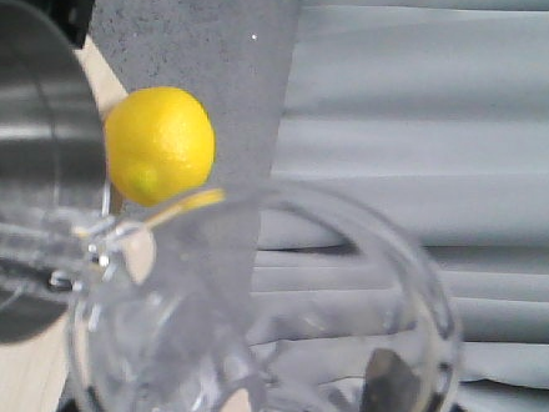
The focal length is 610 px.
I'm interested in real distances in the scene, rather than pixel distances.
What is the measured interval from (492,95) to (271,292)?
2.208ft

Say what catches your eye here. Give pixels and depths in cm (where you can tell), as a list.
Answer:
- yellow lemon [160, 146]: 32.8 cm
- beaker [265, 368]

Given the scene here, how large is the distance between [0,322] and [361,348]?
76 millimetres

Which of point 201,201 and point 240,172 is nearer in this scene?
point 201,201

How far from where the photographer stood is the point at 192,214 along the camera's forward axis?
4.20 inches

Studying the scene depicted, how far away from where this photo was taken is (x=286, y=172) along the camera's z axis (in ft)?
2.510

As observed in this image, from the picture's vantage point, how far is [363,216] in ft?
0.630

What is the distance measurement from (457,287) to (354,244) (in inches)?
20.05

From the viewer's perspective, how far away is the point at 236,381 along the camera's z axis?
0.400ft

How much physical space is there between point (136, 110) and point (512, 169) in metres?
0.502

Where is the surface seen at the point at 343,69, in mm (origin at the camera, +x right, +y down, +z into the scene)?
(90, -178, 809)

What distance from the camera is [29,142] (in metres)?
0.099

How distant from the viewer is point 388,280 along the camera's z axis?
152 millimetres

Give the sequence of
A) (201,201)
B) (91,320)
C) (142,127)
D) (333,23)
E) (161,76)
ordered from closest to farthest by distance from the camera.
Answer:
(91,320)
(201,201)
(142,127)
(161,76)
(333,23)

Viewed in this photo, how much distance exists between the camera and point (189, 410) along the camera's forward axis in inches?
4.55

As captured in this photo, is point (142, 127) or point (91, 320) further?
point (142, 127)

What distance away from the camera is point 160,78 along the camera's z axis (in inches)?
18.58

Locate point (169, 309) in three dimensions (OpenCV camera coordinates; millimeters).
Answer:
(-18, 18, 106)
